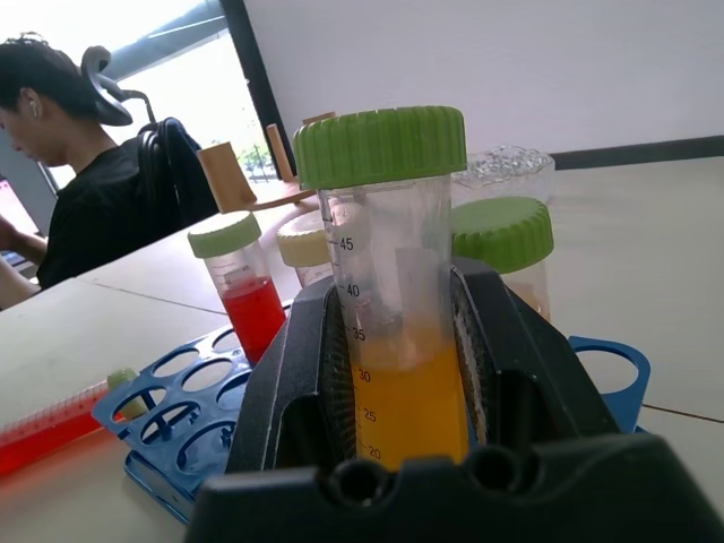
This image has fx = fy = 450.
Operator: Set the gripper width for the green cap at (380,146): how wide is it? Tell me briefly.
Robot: 12 millimeters, roughly.
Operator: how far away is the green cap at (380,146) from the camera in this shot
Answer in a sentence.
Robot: It's roughly 76 millimeters from the lens.
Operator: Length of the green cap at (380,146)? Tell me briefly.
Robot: Best guess, 32 millimeters.
